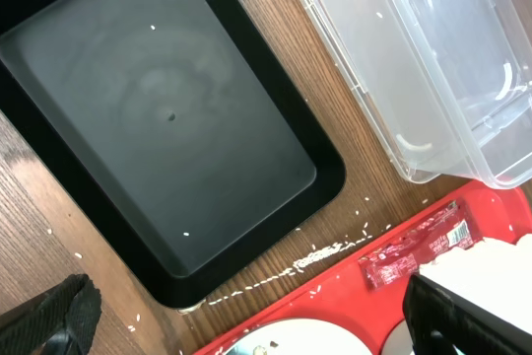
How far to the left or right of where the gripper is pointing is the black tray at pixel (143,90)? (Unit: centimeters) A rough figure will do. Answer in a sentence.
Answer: The lateral move that lines the hand up with the black tray is 9 cm to the left.
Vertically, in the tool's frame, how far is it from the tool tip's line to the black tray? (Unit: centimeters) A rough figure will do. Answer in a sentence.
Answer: In the end effector frame, the vertical misalignment between the approach axis and the black tray is 2 cm up.
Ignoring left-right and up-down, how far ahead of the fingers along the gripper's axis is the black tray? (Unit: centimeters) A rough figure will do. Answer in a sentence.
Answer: In the gripper's forward direction, the gap from the tips to the black tray measures 21 cm.
